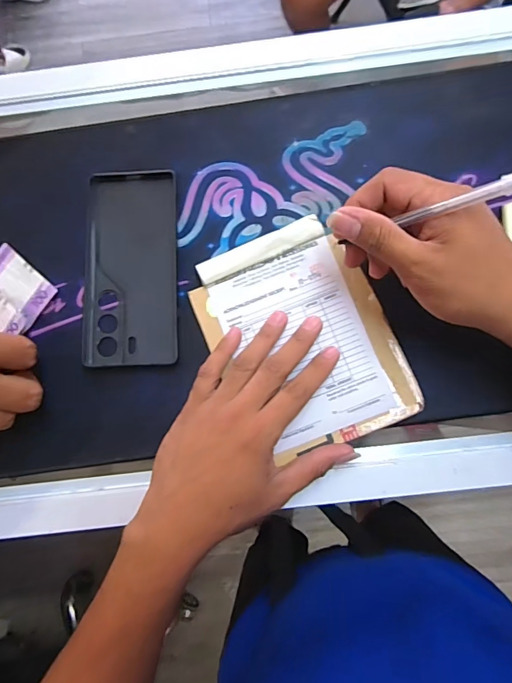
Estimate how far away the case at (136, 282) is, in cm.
36.7
